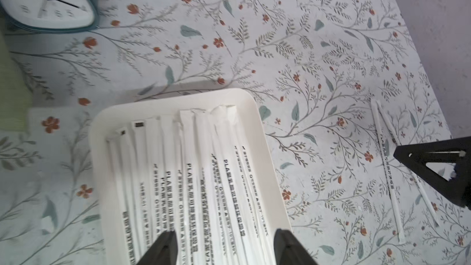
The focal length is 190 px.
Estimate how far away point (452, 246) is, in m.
0.353
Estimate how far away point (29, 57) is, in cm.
21.4
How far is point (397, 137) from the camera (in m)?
0.369
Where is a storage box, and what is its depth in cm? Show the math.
Location: (99, 139)
Edge pixels: (101, 217), (280, 190)
Size in the image = √((280 − 101)² + (217 − 190)²) = 181 px
Real size ≈ 19.0 cm
Distance = focal length × real size ÷ size in the image = 190 × 19.0 ÷ 181 = 19.9 cm
